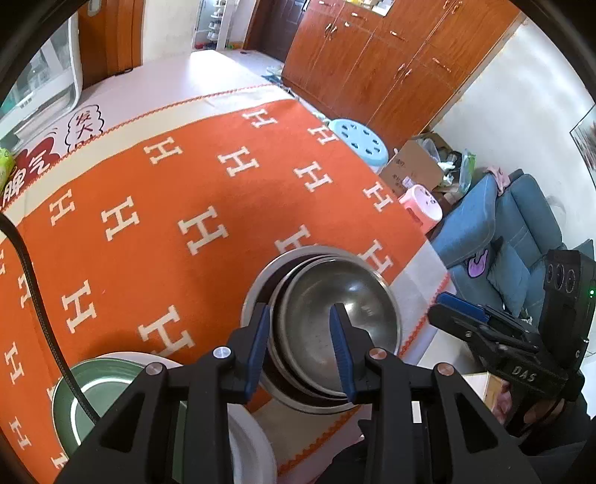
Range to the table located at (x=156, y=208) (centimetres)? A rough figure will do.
Around 23 centimeters.
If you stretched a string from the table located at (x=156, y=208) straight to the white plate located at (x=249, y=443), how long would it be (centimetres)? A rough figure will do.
Around 26 centimeters.
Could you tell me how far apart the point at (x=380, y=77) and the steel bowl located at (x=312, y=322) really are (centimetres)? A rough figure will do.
Around 172 centimeters.
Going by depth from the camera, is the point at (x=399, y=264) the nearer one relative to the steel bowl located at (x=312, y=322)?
No.
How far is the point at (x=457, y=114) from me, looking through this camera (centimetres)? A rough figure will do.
Around 114 centimeters.
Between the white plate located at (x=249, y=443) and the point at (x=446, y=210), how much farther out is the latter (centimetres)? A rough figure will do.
Around 112 centimeters.
